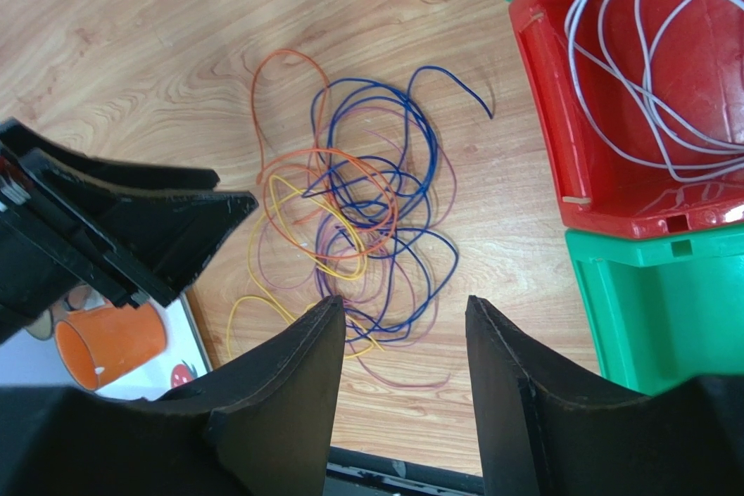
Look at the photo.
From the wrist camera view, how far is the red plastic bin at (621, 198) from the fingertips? 5.5 inches
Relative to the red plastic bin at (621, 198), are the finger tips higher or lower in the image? lower
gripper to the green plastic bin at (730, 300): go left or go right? right
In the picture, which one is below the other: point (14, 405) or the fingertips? point (14, 405)
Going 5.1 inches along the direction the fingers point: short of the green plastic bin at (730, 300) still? nope
